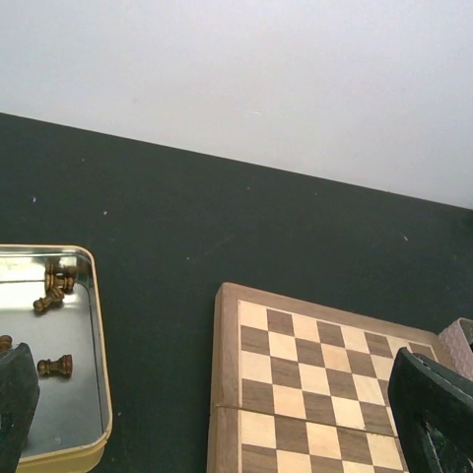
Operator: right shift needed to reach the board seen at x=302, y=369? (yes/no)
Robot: yes
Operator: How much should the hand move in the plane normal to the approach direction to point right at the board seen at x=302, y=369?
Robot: right 8.5 centimeters, then down 21.0 centimeters
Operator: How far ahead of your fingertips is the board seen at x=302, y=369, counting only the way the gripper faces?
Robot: around 21.9 centimeters
